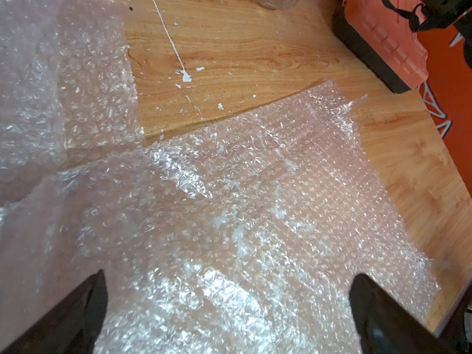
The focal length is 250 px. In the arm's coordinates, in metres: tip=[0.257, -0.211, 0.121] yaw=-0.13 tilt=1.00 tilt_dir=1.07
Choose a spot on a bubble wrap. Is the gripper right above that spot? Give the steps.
Bubble wrap: at (198, 300)
Going straight down, the gripper lands at: (160, 278)
Error right in the image ≈ 0.029 m
Error up in the image ≈ -0.014 m
Image right, in the arm's axes = (cos(yaw), sin(yaw)) = (cos(-0.13), sin(-0.13)) = (0.992, -0.130)
Image up, in the arm's axes = (-sin(yaw), cos(yaw)) = (0.130, 0.992)
Move = error right * image right + error up * image up = 0.029 * (0.992, -0.130) + (-0.014) * (0.130, 0.992) = (0.027, -0.018) m
Goal = tip + move = (0.257, -0.211) + (0.027, -0.018) = (0.284, -0.229) m
Distance to move = sqrt(0.027^2 + (-0.018)^2) = 0.032 m
Lined up (within 0.02 m)? 0.032 >= 0.02, so no
